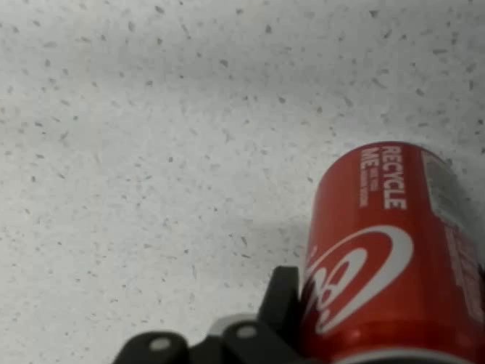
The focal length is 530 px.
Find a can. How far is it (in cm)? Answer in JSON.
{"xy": [395, 319], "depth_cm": 12.5}
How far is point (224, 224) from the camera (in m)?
0.235
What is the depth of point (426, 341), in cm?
12.3
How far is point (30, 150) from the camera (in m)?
0.228
